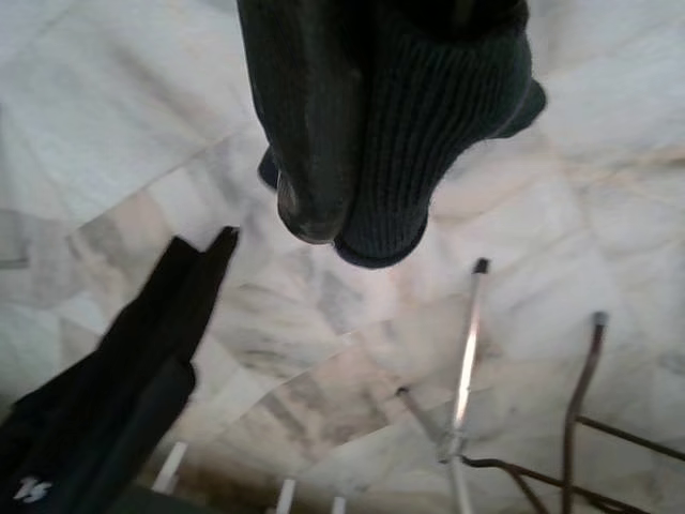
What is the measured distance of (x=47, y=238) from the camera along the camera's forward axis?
3.282ft

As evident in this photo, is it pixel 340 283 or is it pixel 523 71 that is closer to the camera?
pixel 523 71

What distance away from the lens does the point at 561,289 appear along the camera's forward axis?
88.2 cm

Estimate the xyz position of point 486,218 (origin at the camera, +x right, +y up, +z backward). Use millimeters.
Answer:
(278, 88, -831)

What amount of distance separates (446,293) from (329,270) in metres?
0.259

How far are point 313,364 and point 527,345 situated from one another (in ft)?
1.702

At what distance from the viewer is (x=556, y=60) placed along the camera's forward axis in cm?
67.6

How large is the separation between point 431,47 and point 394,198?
0.078ft

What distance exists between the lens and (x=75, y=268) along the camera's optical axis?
3.424 feet

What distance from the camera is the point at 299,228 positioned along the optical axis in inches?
3.81

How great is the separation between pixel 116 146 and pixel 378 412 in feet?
2.972

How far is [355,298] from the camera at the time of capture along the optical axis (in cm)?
96.3

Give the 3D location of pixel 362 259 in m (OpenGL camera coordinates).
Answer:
(0.004, 0.001, -0.095)

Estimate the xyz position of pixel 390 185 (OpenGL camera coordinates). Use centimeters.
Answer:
(0.8, 1.3, -7.2)

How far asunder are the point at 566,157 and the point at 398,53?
2.660 ft

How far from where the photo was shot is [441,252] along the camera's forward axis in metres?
0.874

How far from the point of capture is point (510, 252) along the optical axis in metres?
0.858

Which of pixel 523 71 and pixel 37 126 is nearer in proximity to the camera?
pixel 523 71

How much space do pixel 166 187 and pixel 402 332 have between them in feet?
1.991

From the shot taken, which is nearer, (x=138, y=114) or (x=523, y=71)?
(x=523, y=71)

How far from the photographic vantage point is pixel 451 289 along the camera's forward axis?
916 millimetres

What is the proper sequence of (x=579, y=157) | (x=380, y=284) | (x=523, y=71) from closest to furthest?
(x=523, y=71) → (x=579, y=157) → (x=380, y=284)

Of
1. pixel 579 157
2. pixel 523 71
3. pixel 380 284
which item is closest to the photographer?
pixel 523 71
